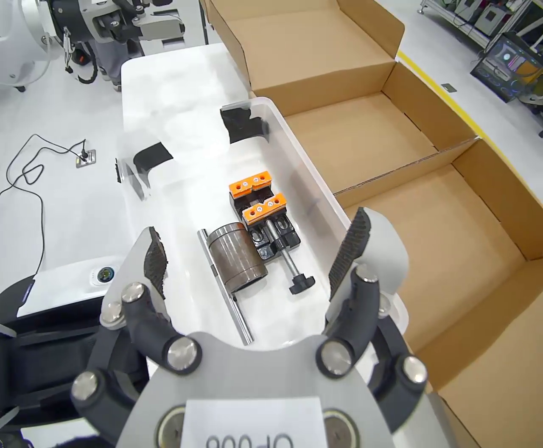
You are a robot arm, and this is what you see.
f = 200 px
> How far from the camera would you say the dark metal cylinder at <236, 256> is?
approximately 9.0 inches
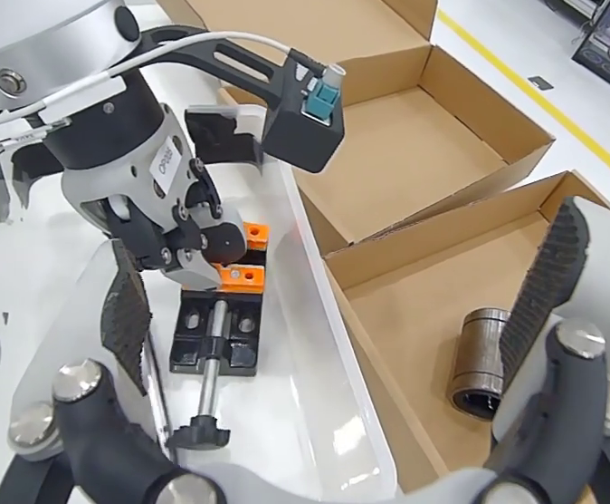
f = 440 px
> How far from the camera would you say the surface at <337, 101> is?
approximately 8.3 inches
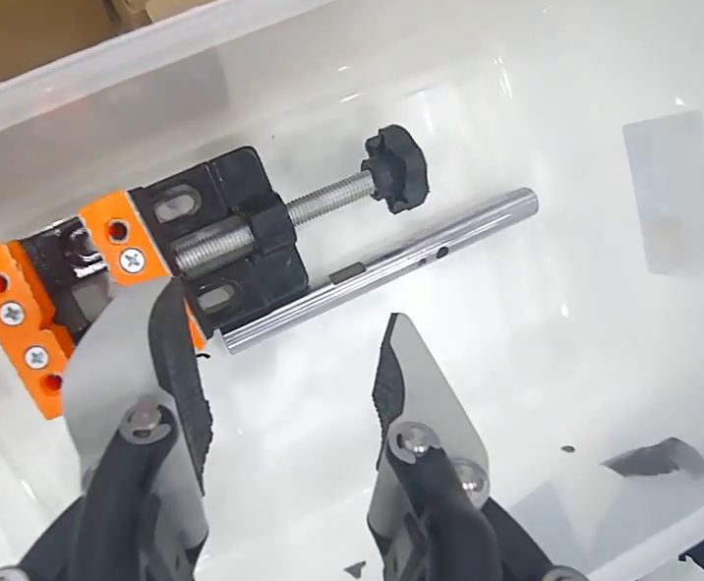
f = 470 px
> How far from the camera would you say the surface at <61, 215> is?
approximately 6.7 inches
